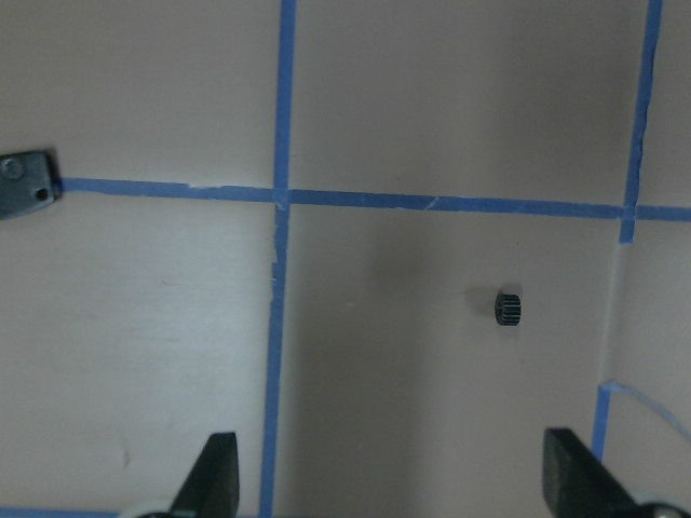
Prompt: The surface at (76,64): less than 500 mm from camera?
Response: yes

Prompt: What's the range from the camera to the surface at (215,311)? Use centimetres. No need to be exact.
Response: ~35 cm

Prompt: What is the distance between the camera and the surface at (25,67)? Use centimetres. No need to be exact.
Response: ~33 cm

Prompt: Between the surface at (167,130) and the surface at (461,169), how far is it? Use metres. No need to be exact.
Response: ~0.20 m

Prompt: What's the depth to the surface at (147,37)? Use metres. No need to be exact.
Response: ~0.33 m

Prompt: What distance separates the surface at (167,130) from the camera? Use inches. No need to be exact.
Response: ~13 in

